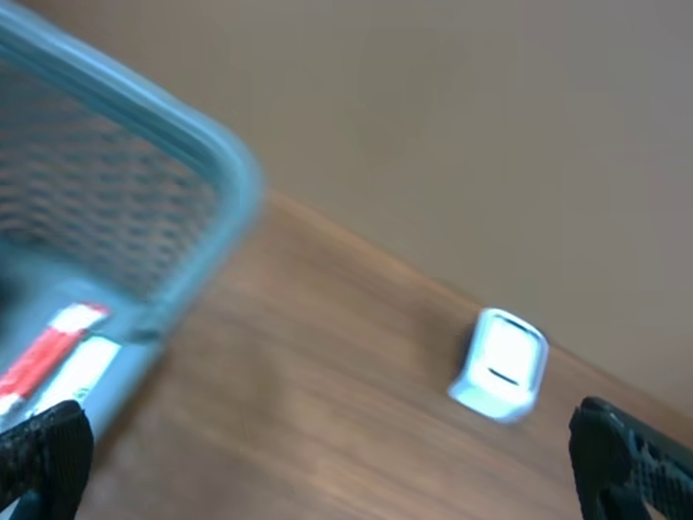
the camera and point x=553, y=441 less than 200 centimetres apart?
Yes
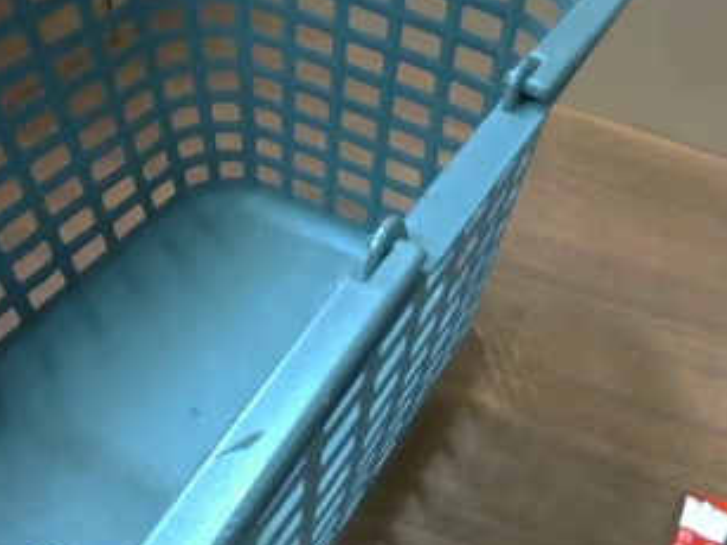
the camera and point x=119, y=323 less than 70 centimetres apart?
Yes
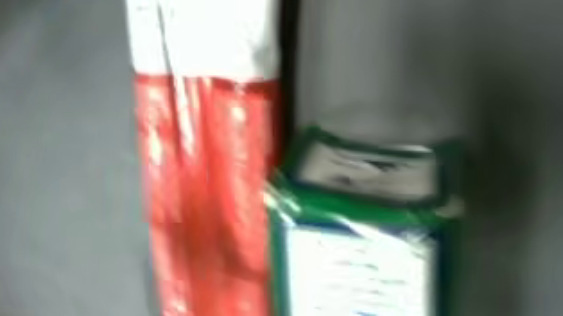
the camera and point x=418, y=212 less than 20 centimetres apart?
Yes
